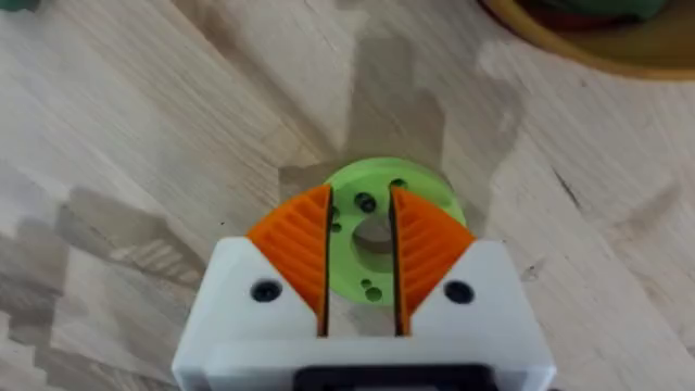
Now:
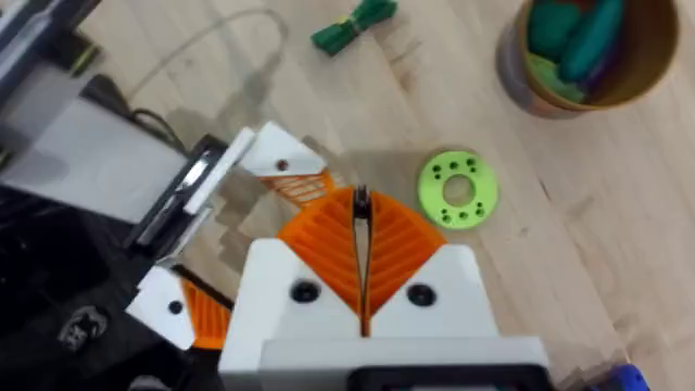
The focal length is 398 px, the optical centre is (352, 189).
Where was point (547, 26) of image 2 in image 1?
out of view
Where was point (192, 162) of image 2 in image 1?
out of view
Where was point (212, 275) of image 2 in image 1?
out of view
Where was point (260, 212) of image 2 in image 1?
[69, 319]
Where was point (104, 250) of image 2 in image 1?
hidden
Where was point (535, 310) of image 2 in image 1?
[565, 374]
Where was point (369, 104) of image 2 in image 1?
[161, 102]
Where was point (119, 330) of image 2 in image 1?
hidden
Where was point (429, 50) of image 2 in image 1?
out of view
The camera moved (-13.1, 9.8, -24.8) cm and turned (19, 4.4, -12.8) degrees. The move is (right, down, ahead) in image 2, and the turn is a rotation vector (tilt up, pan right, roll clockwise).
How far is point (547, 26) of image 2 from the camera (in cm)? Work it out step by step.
Match in image 1: out of view, so can't triangulate
Depth: about 38.7 cm
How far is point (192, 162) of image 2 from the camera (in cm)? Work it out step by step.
Match in image 1: out of view, so can't triangulate
Depth: about 27.2 cm
